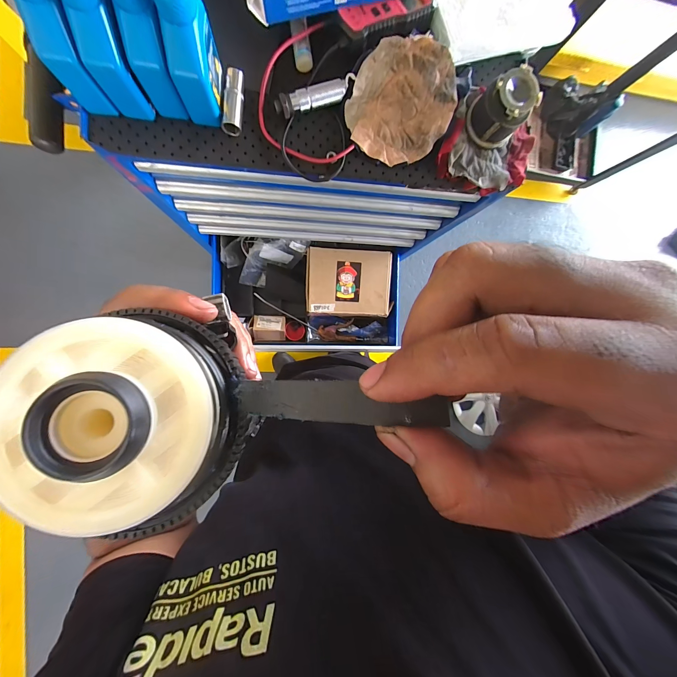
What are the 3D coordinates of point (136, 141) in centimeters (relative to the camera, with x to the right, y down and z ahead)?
(-28.8, -28.1, 41.2)

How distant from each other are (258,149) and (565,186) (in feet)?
6.64

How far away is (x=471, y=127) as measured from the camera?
0.47 m

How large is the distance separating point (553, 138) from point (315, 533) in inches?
86.07

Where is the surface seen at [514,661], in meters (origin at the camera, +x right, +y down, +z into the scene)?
(0.088, 0.162, 0.145)

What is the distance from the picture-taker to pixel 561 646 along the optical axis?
148 mm

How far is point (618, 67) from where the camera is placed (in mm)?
1391

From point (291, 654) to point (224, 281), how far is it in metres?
0.95

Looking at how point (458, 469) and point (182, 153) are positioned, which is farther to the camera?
point (182, 153)

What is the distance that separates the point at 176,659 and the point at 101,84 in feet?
1.84

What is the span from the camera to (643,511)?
8.29 inches

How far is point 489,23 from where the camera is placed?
429mm

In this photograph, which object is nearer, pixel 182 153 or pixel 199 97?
pixel 199 97

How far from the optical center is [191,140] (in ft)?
1.39

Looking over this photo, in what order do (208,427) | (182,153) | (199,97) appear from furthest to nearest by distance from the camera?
(182,153)
(199,97)
(208,427)

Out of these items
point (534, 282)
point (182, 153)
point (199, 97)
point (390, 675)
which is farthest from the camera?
point (182, 153)

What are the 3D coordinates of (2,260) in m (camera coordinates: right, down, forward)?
(-1.417, -0.327, 1.215)

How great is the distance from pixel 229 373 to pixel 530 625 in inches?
8.13

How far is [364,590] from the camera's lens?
0.562 feet

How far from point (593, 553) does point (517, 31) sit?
67.8 centimetres

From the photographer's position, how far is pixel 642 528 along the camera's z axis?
0.20 m

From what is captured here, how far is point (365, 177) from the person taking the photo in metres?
0.46

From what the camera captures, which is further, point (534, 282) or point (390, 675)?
point (390, 675)
